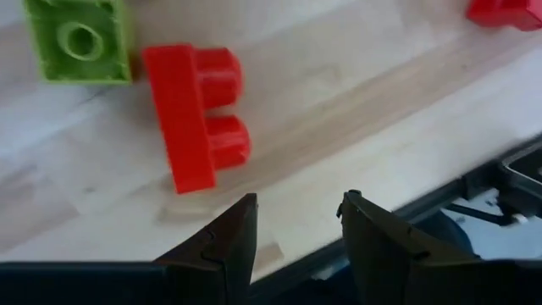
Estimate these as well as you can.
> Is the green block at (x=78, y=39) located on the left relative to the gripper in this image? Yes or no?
yes
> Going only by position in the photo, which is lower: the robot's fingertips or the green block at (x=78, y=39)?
the robot's fingertips
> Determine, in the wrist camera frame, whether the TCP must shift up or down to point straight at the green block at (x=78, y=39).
up
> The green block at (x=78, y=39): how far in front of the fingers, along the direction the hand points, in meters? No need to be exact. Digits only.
0.02
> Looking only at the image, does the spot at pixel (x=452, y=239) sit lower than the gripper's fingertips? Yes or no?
yes
